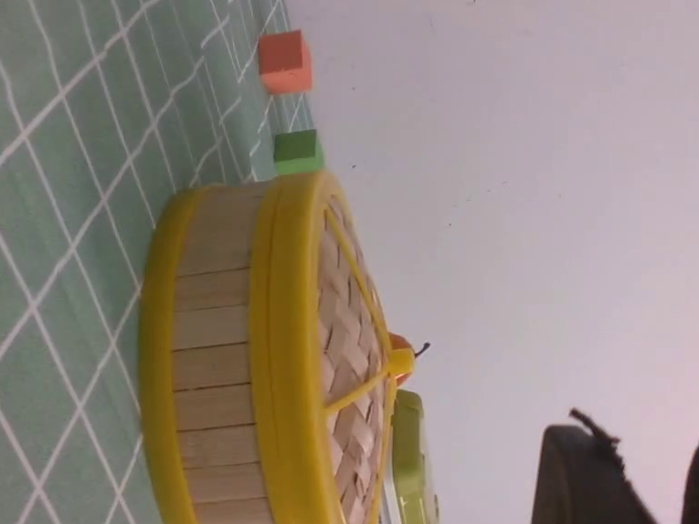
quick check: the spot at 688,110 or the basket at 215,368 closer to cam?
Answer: The basket at 215,368 is closer.
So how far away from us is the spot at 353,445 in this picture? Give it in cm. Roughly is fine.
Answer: 39 centimeters, roughly.
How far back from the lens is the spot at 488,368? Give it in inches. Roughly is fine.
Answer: Maybe 38 inches.
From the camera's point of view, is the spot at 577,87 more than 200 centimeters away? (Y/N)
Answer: N
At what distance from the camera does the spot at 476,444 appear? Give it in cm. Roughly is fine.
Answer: It's roughly 102 centimeters from the lens.
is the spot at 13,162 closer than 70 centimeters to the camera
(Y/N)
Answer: Y
